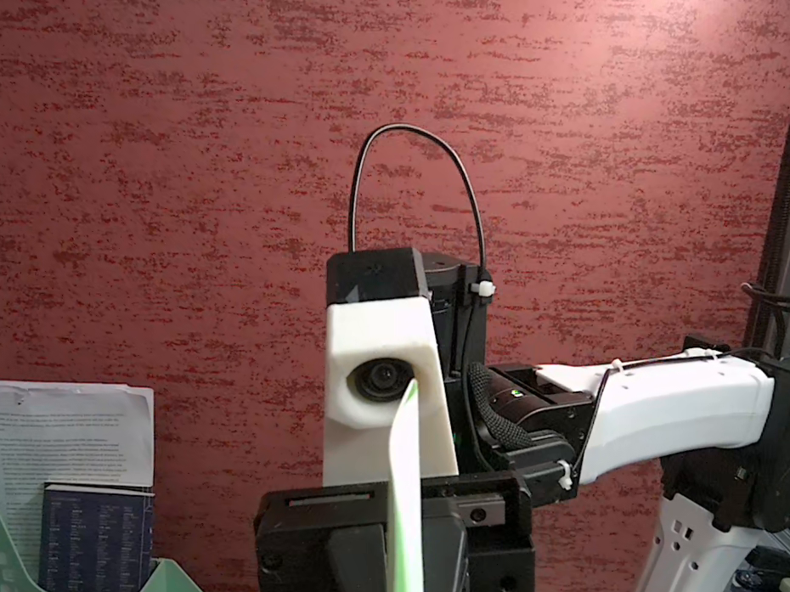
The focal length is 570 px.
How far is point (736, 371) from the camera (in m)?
0.390
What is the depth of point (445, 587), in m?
0.171
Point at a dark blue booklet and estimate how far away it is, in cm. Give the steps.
Location: (97, 517)
Endpoints: (40, 539), (152, 545)
Span in the image = √((152 − 40)² + (545 − 539)²) = 112 px
Real span ≈ 13.2 cm
Depth = focal length × real span / span in the image = 570 × 13.2 / 112 = 67.2 cm
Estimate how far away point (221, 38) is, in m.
0.650
